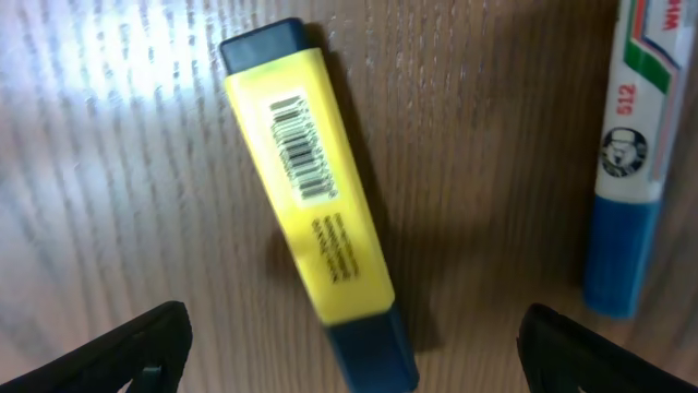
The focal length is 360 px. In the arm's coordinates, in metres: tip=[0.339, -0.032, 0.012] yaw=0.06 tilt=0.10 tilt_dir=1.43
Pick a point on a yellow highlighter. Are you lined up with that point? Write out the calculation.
Yellow highlighter: at (311, 207)
Where the gripper would land: (348, 303)
Gap right in the image: about -0.009 m
Gap up in the image: about 0.030 m
Image right, in the arm's axes = (cos(yaw), sin(yaw)) = (cos(0.06), sin(0.06)) = (0.998, 0.060)
Image up, in the arm's axes = (-sin(yaw), cos(yaw)) = (-0.060, 0.998)
Move = gap right * image right + gap up * image up = -0.009 * (0.998, 0.060) + 0.030 * (-0.060, 0.998) = (-0.011, 0.029) m
Target = tip + move = (0.339, -0.032) + (-0.011, 0.029) = (0.328, -0.003) m
Distance to move = sqrt((-0.011)^2 + 0.029^2) = 0.031 m
Lined up (within 0.02 m)? 0.031 >= 0.02, so no
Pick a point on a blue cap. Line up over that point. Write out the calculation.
Blue cap: at (622, 257)
Where the gripper would land: (348, 303)
Gap right in the image: about 0.079 m
Gap up in the image: about 0.014 m
Image right, in the arm's axes = (cos(yaw), sin(yaw)) = (cos(0.06), sin(0.06)) = (0.998, 0.060)
Image up, in the arm's axes = (-sin(yaw), cos(yaw)) = (-0.060, 0.998)
Move = gap right * image right + gap up * image up = 0.079 * (0.998, 0.060) + 0.014 * (-0.060, 0.998) = (0.078, 0.019) m
Target = tip + move = (0.339, -0.032) + (0.078, 0.019) = (0.417, -0.013) m
Distance to move = sqrt(0.078^2 + 0.019^2) = 0.080 m
Lined up before moving (within 0.02 m)? 0.080 >= 0.02, so no
